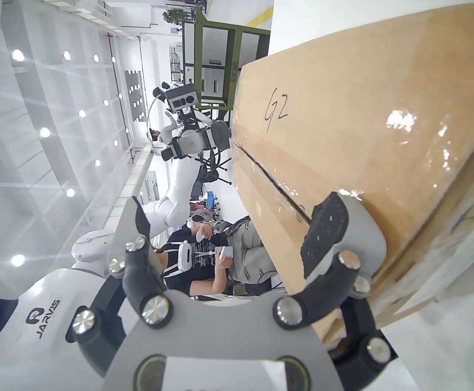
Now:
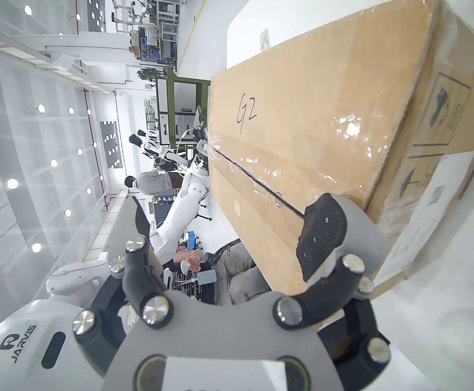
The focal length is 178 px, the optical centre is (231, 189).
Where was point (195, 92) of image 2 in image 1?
[226, 40]
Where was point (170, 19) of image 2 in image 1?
out of view
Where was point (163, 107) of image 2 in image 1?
[189, 58]
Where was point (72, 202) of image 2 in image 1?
[100, 153]
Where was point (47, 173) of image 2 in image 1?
[77, 124]
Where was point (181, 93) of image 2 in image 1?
[210, 41]
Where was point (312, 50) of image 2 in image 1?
moved
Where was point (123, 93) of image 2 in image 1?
[148, 38]
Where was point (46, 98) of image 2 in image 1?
[71, 44]
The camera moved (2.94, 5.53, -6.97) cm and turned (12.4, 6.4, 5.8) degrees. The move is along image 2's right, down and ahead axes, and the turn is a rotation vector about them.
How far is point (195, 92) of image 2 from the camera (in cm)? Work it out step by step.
Same point in image 1: (226, 40)
Lens distortion: too large to triangulate
Estimated depth ≈ 177.3 cm
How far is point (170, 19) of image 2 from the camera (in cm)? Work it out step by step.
Same point in image 1: out of view, so can't triangulate
Estimated depth ≈ 445.1 cm
